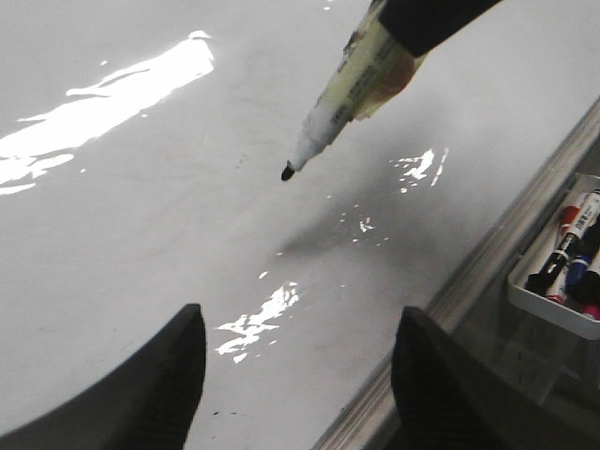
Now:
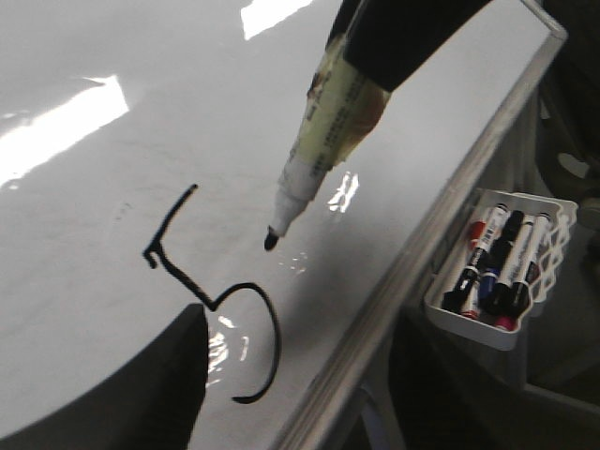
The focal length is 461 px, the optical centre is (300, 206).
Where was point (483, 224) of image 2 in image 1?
[577, 209]
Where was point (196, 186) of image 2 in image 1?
hidden
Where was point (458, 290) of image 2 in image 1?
[545, 273]
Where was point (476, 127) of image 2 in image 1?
[583, 106]
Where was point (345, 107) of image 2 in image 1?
moved
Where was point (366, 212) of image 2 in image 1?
[460, 185]
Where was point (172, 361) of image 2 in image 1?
on the gripper
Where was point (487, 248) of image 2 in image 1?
[579, 234]
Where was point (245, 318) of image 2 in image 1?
[340, 273]
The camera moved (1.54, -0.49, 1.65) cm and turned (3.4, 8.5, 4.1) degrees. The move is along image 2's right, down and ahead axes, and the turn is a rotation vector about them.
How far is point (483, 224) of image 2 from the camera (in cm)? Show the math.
Match in image 1: (577, 209)
Lens distortion: small
With the camera's turn undone = (577, 209) rotated by (-3.4, -8.5, -4.1) degrees = (492, 219)
Parallax in x = 492 − 483 = 9 px, too small to triangulate
Depth by eye ≈ 52.5 cm
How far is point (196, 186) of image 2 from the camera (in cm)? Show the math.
Match in image 1: hidden, so can't triangulate
Depth by eye ≈ 24.7 cm
